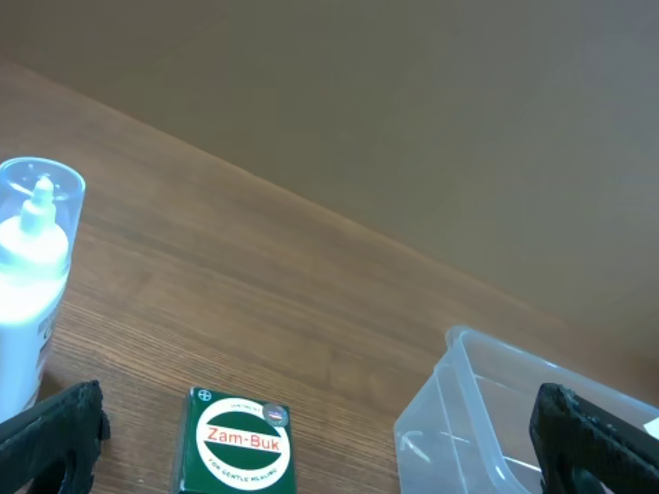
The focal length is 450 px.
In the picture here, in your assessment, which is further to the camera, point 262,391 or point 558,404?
point 262,391

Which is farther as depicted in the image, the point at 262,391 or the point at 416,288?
the point at 416,288

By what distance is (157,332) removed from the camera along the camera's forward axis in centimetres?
31.1

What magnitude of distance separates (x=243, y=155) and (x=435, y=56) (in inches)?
10.54

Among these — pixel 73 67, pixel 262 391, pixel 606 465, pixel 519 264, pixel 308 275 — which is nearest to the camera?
pixel 606 465

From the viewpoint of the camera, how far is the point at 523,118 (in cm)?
55.2

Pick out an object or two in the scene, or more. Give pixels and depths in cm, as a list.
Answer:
- tin [236,439]: 24.3 cm
- bottle [11,316]: 15.8 cm

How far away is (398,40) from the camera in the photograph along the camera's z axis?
0.51 metres

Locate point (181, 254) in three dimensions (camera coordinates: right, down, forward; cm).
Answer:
(-13.1, 0.7, 39.4)

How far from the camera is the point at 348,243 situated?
0.57 m

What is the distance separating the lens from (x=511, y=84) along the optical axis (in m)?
0.53

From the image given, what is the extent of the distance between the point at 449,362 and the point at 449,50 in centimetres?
38.1

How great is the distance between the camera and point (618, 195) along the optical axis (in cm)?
59.8

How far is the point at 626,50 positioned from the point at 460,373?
46.0 cm

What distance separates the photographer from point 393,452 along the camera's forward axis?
0.33 m

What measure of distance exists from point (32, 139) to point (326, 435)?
0.39m

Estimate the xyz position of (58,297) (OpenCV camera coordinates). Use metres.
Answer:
(-0.108, 0.020, 0.175)

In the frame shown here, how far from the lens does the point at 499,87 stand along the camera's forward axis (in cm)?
53.5
